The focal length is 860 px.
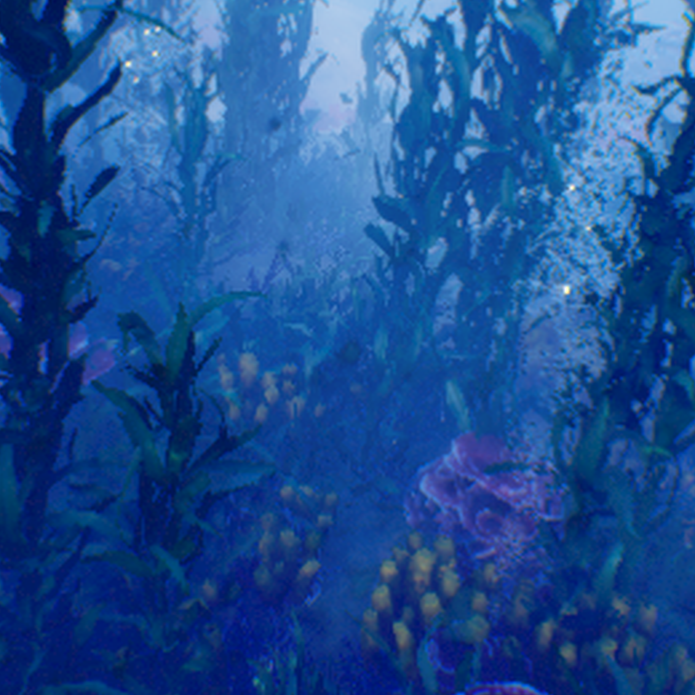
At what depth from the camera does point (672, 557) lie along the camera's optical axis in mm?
7256

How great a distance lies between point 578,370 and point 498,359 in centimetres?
216

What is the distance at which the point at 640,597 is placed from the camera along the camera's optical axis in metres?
6.46

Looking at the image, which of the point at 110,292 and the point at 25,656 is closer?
the point at 25,656

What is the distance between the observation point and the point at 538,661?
6450 mm

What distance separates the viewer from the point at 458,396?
8.21 meters

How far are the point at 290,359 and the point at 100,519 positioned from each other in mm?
3791

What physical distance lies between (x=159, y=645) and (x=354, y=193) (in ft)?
30.2

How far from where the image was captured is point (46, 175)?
4.16 meters

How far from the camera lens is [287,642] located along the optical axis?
21.8 feet

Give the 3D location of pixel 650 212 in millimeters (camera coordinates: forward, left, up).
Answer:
(5081, -1804, 838)

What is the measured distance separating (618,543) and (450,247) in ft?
11.2

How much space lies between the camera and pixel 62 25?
3851 mm

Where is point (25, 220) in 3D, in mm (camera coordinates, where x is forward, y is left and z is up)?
(4550, 1755, 713)

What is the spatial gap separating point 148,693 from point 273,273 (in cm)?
647

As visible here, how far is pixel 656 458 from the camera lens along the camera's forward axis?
19.1ft

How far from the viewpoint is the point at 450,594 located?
6.58m

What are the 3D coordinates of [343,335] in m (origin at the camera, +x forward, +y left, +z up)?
(9.22, 0.06, 0.19)

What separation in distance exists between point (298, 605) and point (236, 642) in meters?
0.58
